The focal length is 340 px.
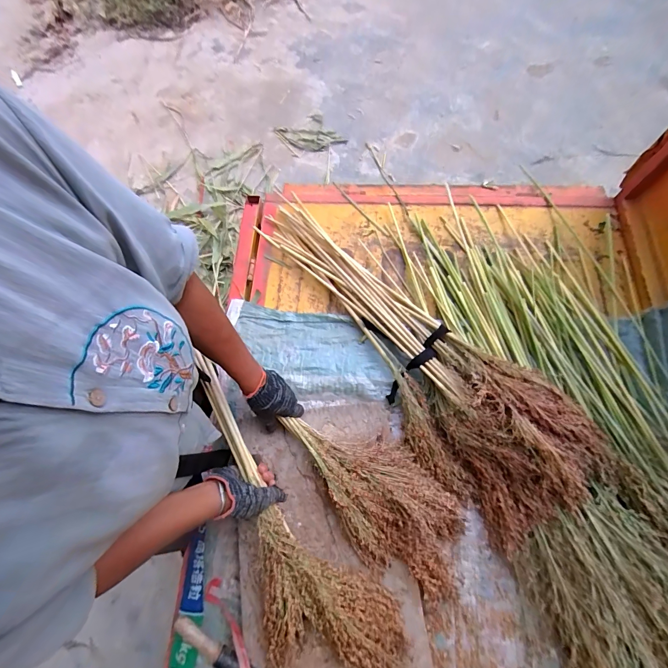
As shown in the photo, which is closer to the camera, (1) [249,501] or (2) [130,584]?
(1) [249,501]

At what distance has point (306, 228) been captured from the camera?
32.88 inches

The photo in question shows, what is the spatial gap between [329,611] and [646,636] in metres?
0.457

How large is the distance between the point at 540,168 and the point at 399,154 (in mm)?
725

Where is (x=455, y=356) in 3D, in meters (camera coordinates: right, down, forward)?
(0.241, 0.046, 0.676)

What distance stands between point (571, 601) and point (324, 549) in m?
0.407

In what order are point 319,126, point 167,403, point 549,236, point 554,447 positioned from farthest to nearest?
point 319,126
point 549,236
point 554,447
point 167,403

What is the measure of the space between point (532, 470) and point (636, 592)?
0.681 ft

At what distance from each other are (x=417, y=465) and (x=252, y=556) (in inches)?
13.34

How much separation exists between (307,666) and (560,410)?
23.60 inches

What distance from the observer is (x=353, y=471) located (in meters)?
0.584

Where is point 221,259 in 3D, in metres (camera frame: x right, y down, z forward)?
(-0.494, -0.323, 1.489)

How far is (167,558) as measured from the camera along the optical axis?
1093 millimetres

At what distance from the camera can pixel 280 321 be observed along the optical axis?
0.791 m

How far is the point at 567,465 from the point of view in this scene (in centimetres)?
55.4

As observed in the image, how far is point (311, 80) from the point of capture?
198.9 cm

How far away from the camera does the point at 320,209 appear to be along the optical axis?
91.0 cm

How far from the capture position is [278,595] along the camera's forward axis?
0.482 meters

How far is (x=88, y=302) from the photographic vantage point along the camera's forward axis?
0.242 metres

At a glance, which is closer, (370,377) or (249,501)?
(249,501)

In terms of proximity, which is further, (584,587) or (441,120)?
(441,120)

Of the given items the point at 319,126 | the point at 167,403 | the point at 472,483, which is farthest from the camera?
the point at 319,126

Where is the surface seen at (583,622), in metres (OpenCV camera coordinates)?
(0.391, 0.454, 0.518)
